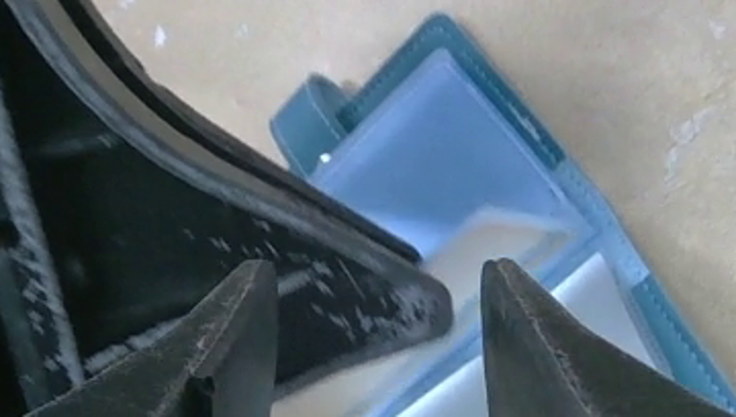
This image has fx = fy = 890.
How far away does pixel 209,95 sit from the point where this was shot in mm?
310 mm

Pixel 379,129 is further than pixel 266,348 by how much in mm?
126 mm

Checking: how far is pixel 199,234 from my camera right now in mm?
168 mm

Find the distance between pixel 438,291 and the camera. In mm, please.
192 mm

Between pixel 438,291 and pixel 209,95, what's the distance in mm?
149 mm

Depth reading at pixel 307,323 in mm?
182 mm

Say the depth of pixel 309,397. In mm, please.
196 mm

